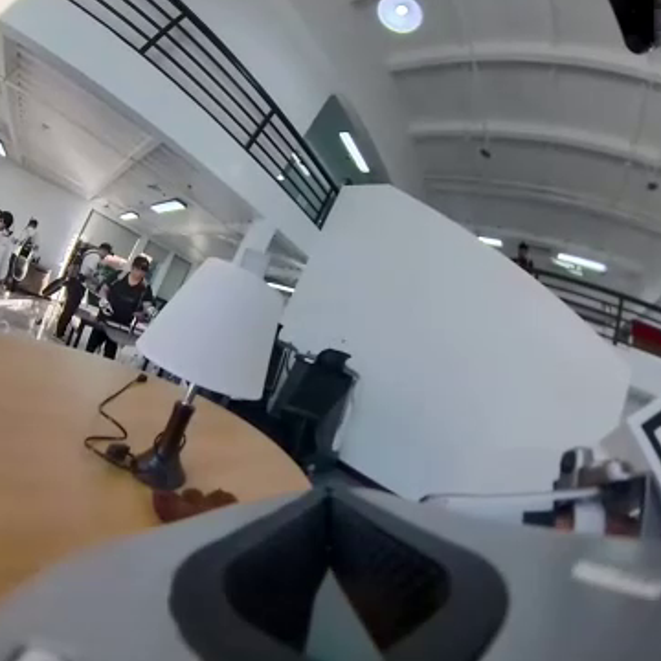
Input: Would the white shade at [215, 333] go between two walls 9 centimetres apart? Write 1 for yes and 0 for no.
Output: 0
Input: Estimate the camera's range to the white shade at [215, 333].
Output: about 34.7 centimetres
